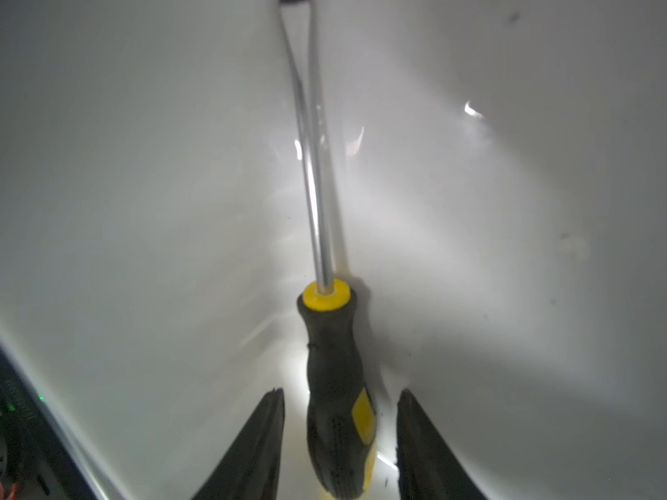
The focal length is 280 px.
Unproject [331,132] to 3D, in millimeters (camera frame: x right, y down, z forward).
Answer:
(-1, -28, 71)

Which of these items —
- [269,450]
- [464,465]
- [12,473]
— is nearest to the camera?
[269,450]

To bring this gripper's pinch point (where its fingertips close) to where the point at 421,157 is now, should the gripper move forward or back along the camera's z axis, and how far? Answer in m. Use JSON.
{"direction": "back", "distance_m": 0.029}

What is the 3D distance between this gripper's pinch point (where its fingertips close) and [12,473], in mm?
289

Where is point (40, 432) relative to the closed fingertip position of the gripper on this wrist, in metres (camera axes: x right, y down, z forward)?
(-0.213, 0.073, 0.110)

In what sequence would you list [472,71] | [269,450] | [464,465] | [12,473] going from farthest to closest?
1. [12,473]
2. [464,465]
3. [269,450]
4. [472,71]

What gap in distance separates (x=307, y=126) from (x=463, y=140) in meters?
0.038

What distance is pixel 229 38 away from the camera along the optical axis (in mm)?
63

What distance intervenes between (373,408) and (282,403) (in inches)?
1.31

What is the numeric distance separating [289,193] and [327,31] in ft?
0.126

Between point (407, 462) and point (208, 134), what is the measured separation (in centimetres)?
10.0

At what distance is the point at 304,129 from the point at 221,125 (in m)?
0.021

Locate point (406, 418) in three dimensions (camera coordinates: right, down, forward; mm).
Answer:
(21, 45, 81)

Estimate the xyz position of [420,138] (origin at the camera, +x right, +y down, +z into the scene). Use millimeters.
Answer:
(20, -25, 65)

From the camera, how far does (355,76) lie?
0.064 m

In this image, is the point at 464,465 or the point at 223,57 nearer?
the point at 223,57

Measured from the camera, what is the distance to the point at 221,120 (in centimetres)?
7.1

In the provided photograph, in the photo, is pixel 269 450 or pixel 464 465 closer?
pixel 269 450

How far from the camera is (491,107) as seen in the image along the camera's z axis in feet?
0.190

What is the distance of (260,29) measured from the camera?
6.4cm

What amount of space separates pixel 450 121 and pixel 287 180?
4.5 centimetres

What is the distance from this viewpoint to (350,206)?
0.079 meters

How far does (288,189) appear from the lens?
8.3cm

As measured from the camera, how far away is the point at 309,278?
10.0cm

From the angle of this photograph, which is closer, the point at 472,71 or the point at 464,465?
the point at 472,71

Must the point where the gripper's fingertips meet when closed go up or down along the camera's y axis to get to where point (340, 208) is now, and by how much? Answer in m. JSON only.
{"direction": "up", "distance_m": 0.061}

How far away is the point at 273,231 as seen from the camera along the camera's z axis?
91 millimetres
